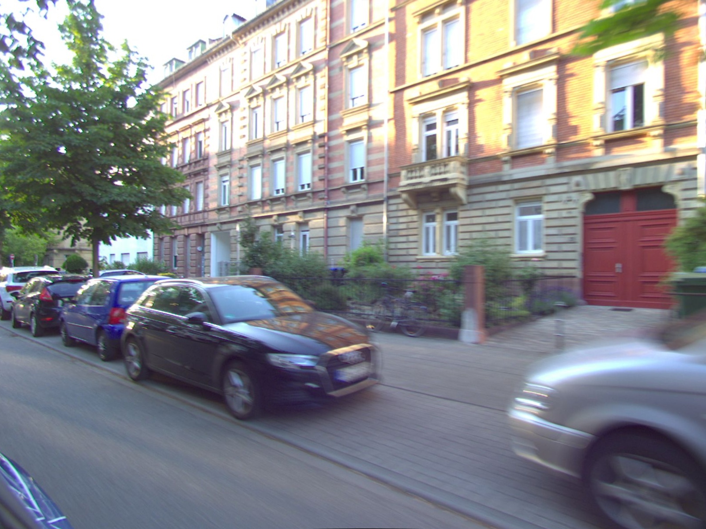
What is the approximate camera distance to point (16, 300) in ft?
40.5

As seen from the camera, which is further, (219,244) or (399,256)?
(219,244)

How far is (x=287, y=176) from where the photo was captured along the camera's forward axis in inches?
938

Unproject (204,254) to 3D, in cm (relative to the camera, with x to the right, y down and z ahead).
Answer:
(-986, -67, 2982)

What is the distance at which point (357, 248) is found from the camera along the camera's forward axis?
67.9ft

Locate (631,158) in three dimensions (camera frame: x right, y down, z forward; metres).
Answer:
(8.15, -3.02, 12.58)

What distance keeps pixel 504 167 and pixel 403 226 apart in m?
4.73

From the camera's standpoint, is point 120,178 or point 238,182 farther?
point 238,182

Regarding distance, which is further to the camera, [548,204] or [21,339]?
[548,204]

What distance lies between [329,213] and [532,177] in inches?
395

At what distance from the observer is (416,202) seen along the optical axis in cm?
1794

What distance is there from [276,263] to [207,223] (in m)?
17.0

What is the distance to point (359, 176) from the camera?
67.9 feet

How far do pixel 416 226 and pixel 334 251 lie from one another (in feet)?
16.0

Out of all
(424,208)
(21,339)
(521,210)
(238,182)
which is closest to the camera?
(21,339)

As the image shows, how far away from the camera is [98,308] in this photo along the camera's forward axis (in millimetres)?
7967

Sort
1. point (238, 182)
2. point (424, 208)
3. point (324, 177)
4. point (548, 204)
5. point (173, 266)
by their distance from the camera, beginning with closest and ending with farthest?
1. point (548, 204)
2. point (424, 208)
3. point (324, 177)
4. point (238, 182)
5. point (173, 266)

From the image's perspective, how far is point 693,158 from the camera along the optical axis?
11658mm

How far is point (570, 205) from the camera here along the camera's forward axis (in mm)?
13849

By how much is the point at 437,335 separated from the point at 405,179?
31.1 feet

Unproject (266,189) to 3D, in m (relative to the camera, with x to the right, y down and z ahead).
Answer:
(-4.88, -4.10, 25.06)

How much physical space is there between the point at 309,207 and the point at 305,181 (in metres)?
1.57

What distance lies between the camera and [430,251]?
58.5ft
